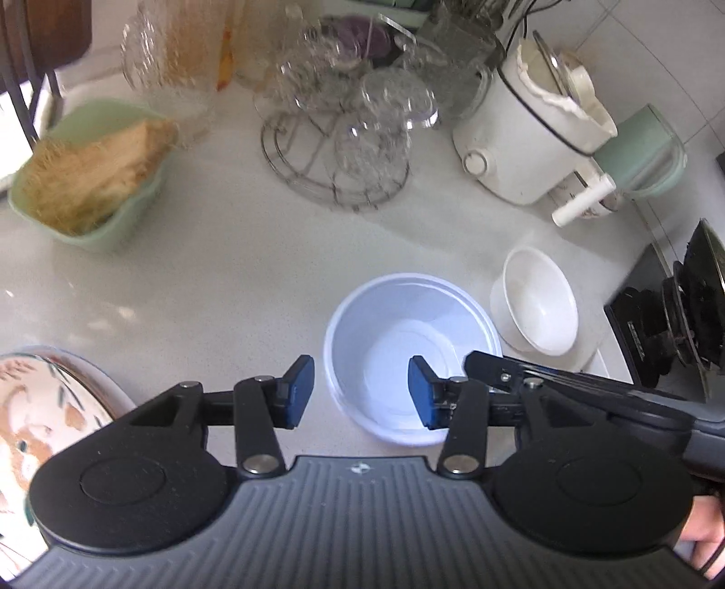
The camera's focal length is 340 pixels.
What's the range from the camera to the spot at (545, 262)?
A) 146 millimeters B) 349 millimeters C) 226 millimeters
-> B
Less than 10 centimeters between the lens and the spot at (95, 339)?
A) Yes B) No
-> B
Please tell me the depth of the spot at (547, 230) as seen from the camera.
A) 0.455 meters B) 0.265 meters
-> A
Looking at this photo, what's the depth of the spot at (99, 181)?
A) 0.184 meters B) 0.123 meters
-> A
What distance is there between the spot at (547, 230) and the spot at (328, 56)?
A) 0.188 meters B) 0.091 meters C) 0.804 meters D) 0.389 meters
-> D
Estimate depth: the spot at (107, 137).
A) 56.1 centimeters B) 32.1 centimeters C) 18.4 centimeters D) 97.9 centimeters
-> C
